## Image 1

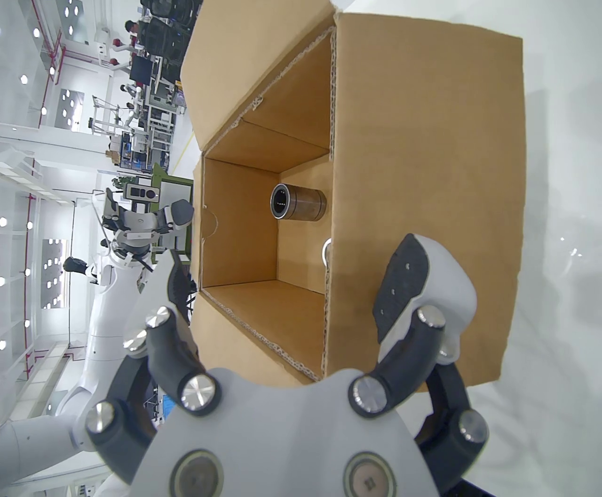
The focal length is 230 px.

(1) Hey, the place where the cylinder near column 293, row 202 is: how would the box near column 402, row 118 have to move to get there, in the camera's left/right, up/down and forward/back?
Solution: left: 0.059 meters, down: 0.018 meters, forward: 0.189 meters
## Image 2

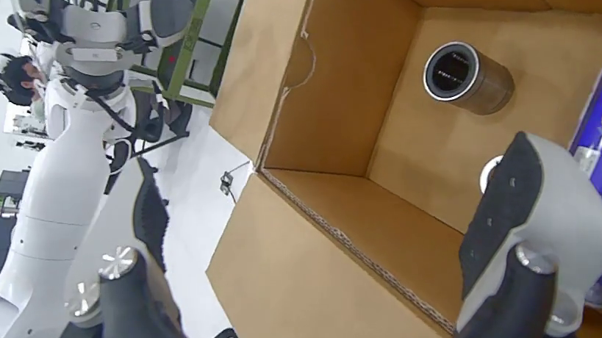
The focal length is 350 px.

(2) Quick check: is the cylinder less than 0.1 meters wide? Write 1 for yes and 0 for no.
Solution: 1
